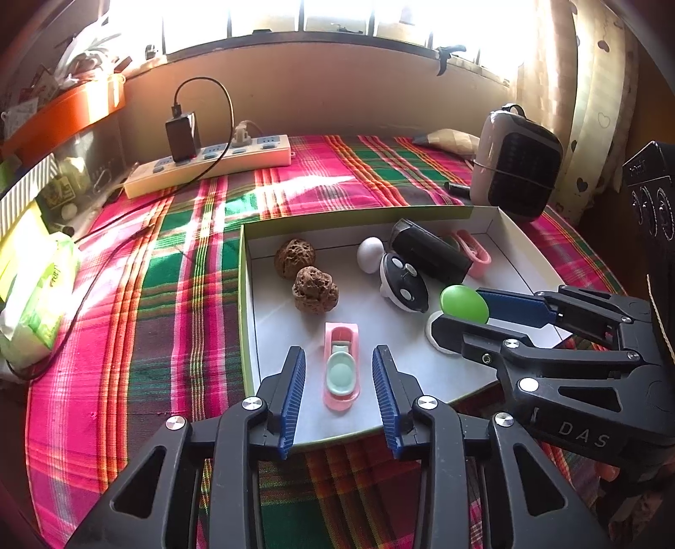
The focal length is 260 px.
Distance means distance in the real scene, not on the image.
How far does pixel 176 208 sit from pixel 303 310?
0.707 ft

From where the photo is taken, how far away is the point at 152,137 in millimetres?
361

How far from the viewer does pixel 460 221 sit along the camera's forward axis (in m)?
0.22

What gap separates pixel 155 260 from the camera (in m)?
0.19

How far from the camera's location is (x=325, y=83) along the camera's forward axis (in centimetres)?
39.5

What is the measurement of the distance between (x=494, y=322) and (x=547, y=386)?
0.12 m

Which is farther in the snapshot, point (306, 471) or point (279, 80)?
point (279, 80)

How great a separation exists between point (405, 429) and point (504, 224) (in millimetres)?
228

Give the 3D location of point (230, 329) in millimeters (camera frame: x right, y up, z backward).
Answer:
(-69, -27, -156)

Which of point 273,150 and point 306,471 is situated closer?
point 306,471

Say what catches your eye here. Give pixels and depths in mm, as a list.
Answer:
- pink clip case (341, 365): 121 mm
- black round remote (403, 285): 161 mm
- green-lidded jar (464, 303): 140 mm
- white tray (426, 372): 144 mm

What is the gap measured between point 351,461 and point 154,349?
142 mm

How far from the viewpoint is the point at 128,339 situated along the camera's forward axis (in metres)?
0.14

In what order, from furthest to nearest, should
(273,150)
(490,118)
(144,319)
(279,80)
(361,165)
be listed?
(279,80) → (361,165) → (273,150) → (490,118) → (144,319)

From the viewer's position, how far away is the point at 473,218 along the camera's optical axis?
0.723 ft

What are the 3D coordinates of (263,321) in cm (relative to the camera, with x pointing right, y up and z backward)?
(-4.7, -2.2, -16.0)

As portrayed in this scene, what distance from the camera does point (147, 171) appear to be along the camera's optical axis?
275 millimetres

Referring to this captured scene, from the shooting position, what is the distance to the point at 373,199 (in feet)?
0.88
